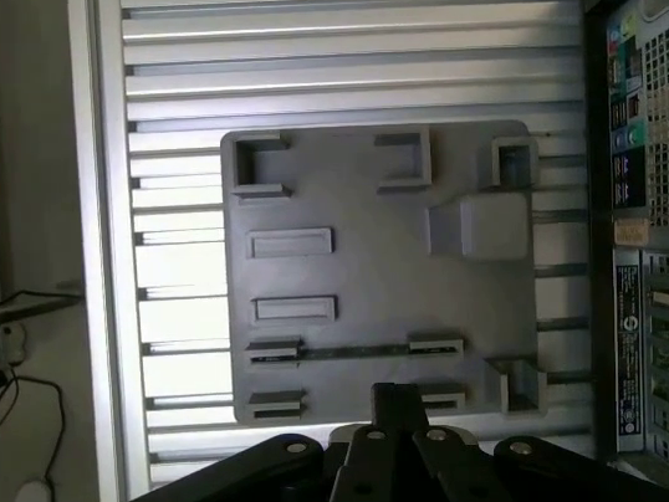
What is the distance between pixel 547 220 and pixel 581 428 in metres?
0.154

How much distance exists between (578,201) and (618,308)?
0.263ft

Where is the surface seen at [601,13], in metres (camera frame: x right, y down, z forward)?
(0.179, -0.160, 0.316)

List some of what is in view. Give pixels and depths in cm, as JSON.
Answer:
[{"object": "tray", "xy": [372, 267], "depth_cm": 34.2}, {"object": "thin dark strip", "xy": [348, 349], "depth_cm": 34.4}]

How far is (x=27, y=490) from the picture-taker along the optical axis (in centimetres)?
119.8

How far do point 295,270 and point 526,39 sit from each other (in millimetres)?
234

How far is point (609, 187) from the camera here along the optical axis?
325mm

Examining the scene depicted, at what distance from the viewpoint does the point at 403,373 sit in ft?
1.128

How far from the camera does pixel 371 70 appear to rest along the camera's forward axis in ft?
1.141

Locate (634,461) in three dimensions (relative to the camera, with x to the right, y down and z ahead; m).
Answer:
(0.204, 0.144, 0.321)

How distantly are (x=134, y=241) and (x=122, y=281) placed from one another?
0.098 ft

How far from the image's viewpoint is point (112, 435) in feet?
1.172

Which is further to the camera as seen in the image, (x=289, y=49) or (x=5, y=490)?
(x=5, y=490)

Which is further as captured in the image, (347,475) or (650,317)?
(650,317)

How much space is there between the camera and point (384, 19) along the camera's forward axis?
34.7 cm

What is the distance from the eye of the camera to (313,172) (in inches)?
13.48

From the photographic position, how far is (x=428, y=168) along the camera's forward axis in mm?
303

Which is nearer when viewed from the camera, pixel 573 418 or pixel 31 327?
pixel 573 418
